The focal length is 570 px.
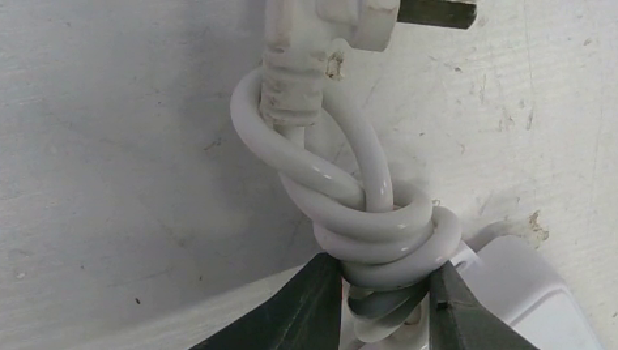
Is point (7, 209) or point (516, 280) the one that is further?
point (516, 280)

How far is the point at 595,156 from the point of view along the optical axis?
0.179 m

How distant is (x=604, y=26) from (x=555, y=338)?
9.5 centimetres

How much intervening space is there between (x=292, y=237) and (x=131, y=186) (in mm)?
42

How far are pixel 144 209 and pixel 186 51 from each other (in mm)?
38

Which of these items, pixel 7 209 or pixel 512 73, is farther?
pixel 512 73

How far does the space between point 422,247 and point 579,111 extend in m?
0.079

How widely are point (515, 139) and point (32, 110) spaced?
12.3cm

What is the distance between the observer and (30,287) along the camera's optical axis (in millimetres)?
135

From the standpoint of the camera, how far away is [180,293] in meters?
0.149

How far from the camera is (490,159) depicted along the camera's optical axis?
165 millimetres

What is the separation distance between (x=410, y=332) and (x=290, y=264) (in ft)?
0.123

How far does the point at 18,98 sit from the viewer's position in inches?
4.66

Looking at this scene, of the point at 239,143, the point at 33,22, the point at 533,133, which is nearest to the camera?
the point at 33,22

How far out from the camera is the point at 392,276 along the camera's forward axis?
0.131m

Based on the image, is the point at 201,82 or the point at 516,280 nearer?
the point at 201,82

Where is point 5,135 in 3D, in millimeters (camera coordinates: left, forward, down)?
(58, 121, -7)

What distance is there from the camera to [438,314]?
103 mm

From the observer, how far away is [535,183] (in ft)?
0.575

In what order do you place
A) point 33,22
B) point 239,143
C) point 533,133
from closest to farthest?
point 33,22 → point 239,143 → point 533,133

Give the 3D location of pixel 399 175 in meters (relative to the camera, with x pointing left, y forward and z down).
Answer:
(-0.025, 0.156, 0.000)

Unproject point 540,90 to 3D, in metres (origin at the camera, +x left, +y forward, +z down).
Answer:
(-0.068, 0.160, -0.025)

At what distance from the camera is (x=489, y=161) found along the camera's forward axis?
165mm
